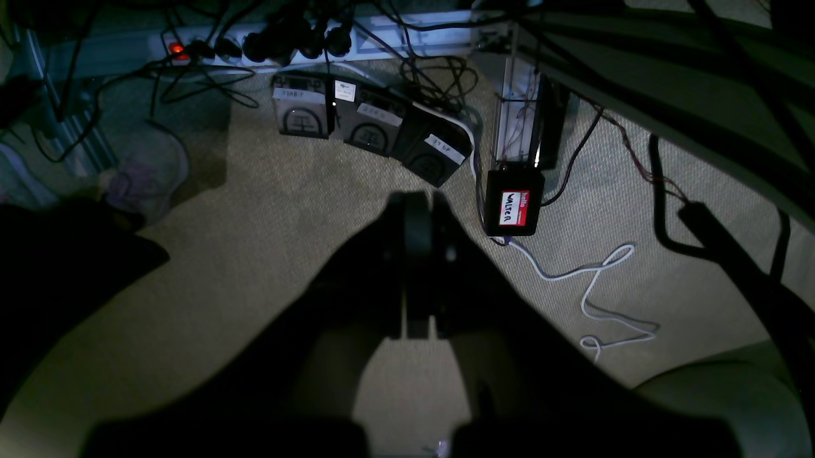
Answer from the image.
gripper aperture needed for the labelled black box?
Around 11.0 cm, I'd say.
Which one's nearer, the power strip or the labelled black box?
The power strip is the nearer one.
